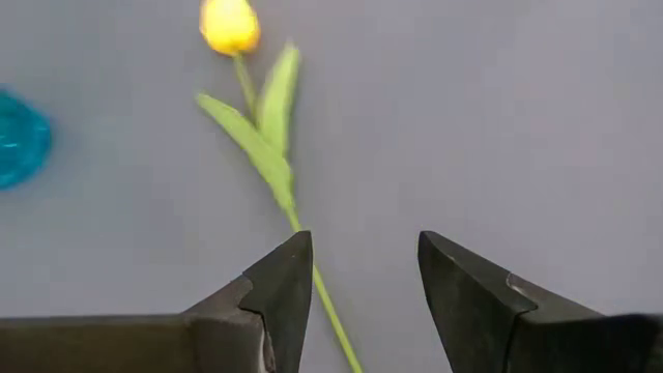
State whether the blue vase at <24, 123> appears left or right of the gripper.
Left
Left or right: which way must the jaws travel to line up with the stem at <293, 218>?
Left
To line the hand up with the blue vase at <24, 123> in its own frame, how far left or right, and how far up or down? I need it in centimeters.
Left by 20.8 centimeters, up by 2.3 centimeters
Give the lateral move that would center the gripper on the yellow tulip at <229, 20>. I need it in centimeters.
Left by 8.1 centimeters
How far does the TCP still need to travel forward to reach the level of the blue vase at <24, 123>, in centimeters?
Around 11.5 centimeters
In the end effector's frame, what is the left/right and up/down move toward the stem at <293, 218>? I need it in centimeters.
Left by 3.6 centimeters, down by 3.1 centimeters
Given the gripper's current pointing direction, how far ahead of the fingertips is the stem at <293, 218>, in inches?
Around 3.6 inches
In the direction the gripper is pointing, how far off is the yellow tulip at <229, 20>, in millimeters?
Around 151 millimeters
